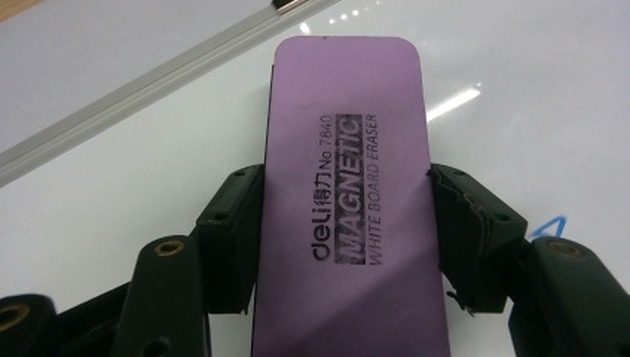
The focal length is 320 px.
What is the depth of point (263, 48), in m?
0.156
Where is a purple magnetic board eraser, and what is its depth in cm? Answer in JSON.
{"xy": [351, 293], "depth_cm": 7.8}
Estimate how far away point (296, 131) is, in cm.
9.3
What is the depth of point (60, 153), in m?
0.153
